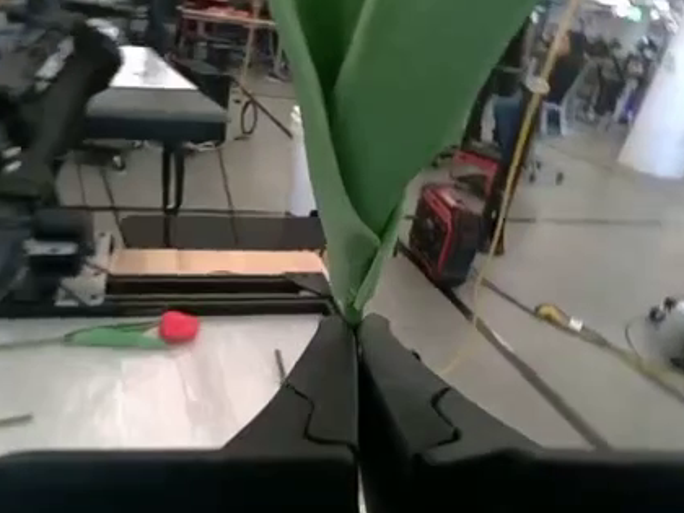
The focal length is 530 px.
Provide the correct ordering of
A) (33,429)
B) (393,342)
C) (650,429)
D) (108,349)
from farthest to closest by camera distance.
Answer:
(650,429)
(108,349)
(33,429)
(393,342)

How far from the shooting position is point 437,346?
7.321 feet

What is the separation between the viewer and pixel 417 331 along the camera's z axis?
230.2cm

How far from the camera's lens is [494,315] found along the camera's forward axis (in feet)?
8.412

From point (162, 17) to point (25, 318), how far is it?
1.042 meters

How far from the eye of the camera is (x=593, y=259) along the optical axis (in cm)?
345.7

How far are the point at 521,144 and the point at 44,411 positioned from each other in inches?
111.04

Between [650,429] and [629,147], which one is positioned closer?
[650,429]

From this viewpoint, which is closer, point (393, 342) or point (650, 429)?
point (393, 342)

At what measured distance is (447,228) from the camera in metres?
2.615

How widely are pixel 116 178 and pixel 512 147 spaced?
2.319m

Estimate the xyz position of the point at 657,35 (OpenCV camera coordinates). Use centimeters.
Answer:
(259.5, -183.3, 450.0)

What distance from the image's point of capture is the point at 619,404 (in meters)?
2.124

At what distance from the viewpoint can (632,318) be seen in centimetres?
281.6

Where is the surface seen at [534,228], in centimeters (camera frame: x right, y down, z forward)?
(133.1, -19.2, 375.1)

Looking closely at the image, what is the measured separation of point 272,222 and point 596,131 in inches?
135.80

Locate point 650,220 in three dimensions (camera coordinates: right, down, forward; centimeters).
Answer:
(246.7, -28.8, 438.3)

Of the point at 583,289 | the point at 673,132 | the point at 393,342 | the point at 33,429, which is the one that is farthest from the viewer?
the point at 673,132

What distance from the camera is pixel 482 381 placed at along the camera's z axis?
2082mm

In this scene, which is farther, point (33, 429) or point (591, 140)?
point (591, 140)

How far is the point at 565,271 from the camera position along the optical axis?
3191mm

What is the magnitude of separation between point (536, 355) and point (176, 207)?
5.457 feet

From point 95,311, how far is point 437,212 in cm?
227.8
